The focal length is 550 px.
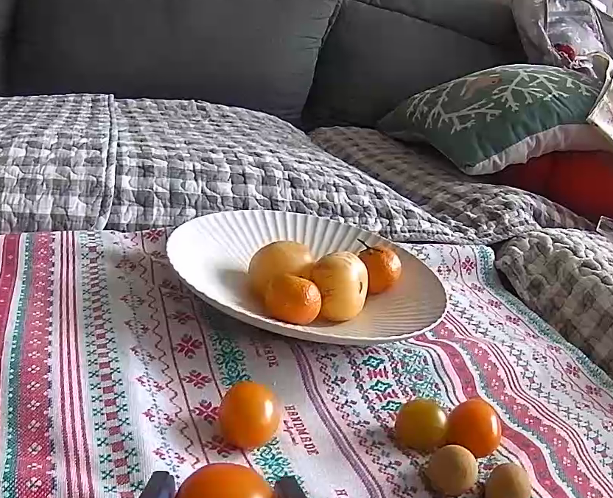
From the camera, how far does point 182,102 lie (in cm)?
91.5

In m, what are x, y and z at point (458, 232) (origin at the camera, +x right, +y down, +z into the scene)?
(0.172, -0.023, 0.610)

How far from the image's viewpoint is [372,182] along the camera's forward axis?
64.6 centimetres

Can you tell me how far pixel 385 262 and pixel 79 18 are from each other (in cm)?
78.7

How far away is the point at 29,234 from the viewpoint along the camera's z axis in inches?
17.02

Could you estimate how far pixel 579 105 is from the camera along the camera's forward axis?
0.709 m

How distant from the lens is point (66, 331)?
332 millimetres

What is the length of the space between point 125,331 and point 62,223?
17.6 centimetres

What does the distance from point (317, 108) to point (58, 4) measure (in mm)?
535

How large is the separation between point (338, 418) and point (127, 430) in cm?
12.7

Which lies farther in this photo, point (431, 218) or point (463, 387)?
point (431, 218)

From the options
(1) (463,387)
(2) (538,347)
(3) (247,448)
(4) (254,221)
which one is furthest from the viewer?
(4) (254,221)

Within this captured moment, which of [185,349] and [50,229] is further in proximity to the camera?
[50,229]

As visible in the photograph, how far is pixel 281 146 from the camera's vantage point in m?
0.716

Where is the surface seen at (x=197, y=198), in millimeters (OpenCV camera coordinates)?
(-103, -50, 523)

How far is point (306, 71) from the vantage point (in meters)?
1.041

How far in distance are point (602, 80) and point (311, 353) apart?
70.3 cm

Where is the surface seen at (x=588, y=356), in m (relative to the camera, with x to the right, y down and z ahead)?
(0.279, 0.090, 0.480)

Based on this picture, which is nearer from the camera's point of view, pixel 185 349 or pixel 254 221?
pixel 185 349

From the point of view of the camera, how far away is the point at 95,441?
24.6 cm

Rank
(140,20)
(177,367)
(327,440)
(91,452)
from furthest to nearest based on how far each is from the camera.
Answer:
(140,20) > (177,367) > (327,440) > (91,452)

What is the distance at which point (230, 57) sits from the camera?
0.969 meters

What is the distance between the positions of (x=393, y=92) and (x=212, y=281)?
0.813 meters
